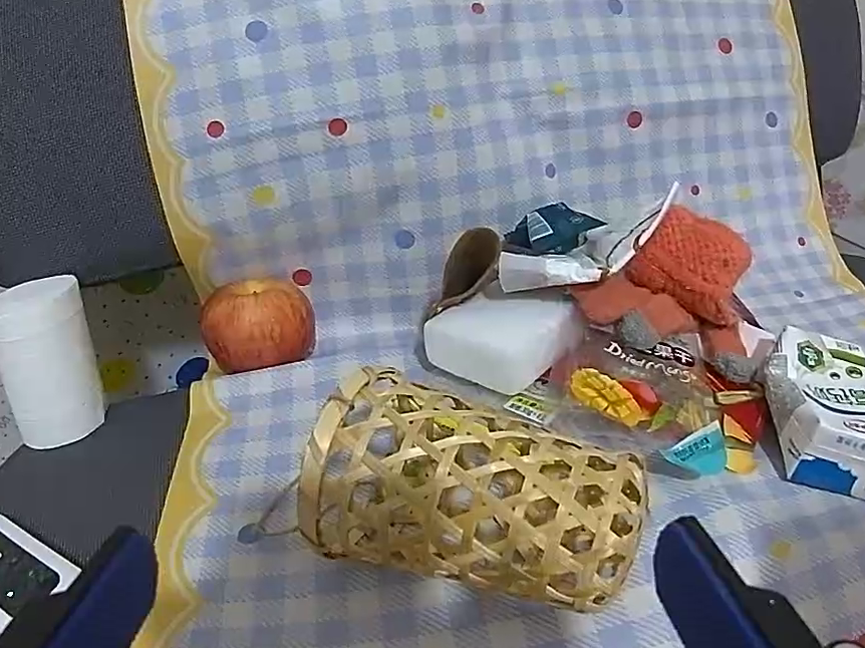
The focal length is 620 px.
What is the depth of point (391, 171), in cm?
42.0
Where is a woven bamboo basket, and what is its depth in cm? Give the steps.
Position in the image: (414, 479)
Edge pixels: (305, 451), (643, 523)
Size in pixels = √((643 - 305)² + (523 - 451)²) = 346 px
Actual size ≈ 13.7 cm
Distance from the camera = focal length × actual size / size in pixels = 620 × 13.7 / 346 = 24.5 cm
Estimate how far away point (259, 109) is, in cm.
38.4
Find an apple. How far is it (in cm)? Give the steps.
Position in the image: (253, 321)
Edge pixels: (202, 333), (313, 312)
Size in pixels = √((313 - 202)² + (333 - 312)²) = 113 px
Actual size ≈ 8.0 cm
Distance from the camera = focal length × actual size / size in pixels = 620 × 8.0 / 113 = 43.9 cm
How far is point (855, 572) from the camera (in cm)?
24.1
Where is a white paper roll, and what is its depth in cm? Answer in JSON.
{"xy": [35, 321], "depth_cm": 34.6}
